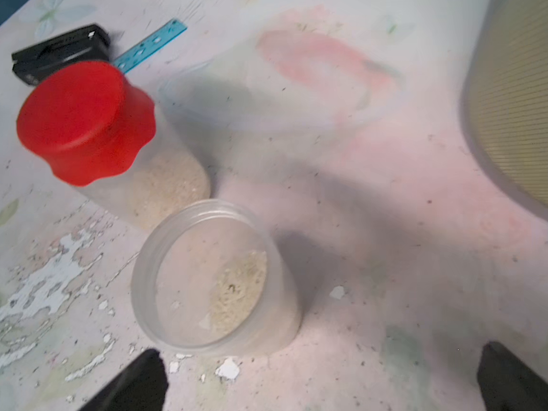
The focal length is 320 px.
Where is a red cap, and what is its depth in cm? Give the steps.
Position in the image: (84, 121)
Edges: (44, 80), (131, 164)
Size in pixels = sqrt((131 - 44)^2 + (164 - 80)^2) = 121 px
Physical size ≈ 7.2 cm
Depth = focal length * physical size / size in pixels = 320 * 7.2 / 121 = 19.0 cm
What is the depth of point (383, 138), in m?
0.32
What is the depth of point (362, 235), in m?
0.28
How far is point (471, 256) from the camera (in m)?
0.26
